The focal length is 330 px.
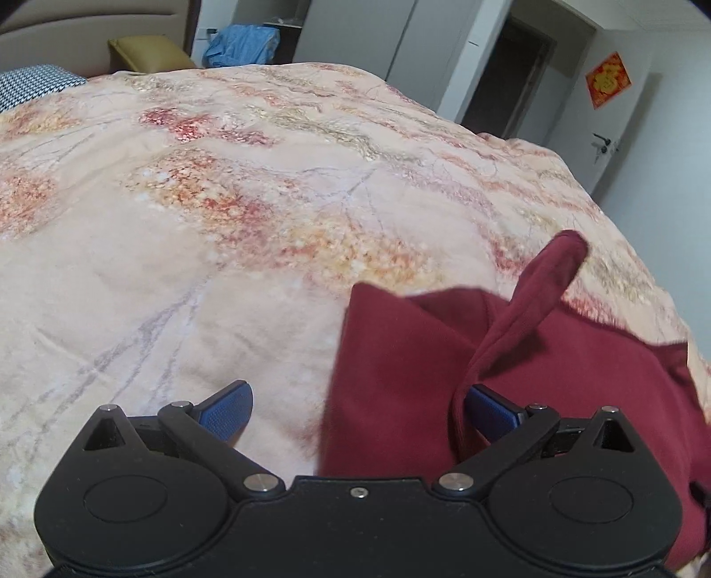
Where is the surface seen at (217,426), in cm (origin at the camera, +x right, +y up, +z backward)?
(-4.7, -4.1, -9.8)

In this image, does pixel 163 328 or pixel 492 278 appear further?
pixel 492 278

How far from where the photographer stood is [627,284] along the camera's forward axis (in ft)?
1.50

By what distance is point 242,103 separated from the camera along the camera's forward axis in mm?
526

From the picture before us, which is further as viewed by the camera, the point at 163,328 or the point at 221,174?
the point at 221,174

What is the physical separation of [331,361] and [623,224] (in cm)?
252.1

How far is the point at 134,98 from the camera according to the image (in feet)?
1.38

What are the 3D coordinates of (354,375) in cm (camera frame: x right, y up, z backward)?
(-0.2, -3.3, -15.3)

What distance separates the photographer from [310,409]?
0.472 ft

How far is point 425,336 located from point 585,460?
12.1 centimetres

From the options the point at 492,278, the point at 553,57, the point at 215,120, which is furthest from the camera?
the point at 553,57

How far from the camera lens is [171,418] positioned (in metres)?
0.08

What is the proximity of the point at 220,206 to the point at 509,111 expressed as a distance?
4.51 metres

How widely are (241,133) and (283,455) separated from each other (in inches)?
15.82

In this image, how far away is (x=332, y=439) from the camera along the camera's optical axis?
13.0 centimetres

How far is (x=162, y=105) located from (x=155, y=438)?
1.893ft

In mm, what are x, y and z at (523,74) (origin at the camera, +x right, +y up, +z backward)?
(2090, 2925, -3072)

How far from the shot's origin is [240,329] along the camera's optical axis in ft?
0.53

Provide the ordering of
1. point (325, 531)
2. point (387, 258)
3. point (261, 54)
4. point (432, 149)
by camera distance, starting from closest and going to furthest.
point (325, 531) → point (387, 258) → point (432, 149) → point (261, 54)

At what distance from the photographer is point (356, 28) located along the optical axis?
6.456 feet

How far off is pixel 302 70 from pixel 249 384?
1.42 meters

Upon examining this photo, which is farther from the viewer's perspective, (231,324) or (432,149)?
(432,149)

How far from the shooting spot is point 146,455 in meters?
0.06
